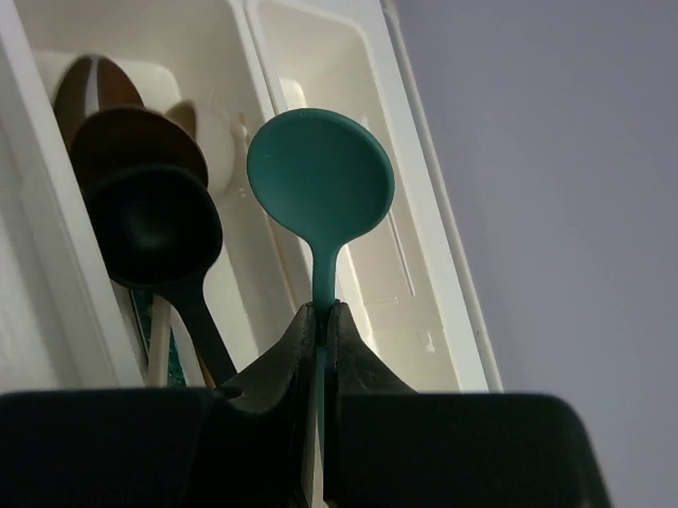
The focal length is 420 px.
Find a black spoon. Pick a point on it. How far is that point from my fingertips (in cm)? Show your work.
Where the fingertips would meet: at (326, 311), depth ≈ 14.9 cm
Black spoon: at (154, 217), depth ≈ 14.9 cm
Forward = object depth - fingertip depth = 14.9 - 14.9 = 0.0 cm
Right of the fingertips ≈ -6.1 cm
Down from the fingertips ≈ -3.3 cm
Straight-line distance = √(forward² + right² + down²) = √(0.0² + (-6.1)² + (-3.3)²) = 6.9 cm
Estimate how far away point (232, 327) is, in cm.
22.3
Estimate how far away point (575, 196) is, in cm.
38.7
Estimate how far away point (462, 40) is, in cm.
41.4
